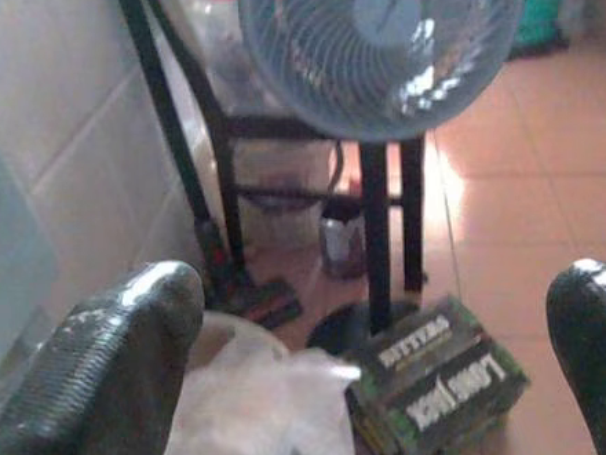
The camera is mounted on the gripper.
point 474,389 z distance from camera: 781mm
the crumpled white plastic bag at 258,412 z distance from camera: 466mm
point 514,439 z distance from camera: 855mm
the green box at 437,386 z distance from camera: 785mm
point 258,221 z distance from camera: 1155mm
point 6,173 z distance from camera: 563mm
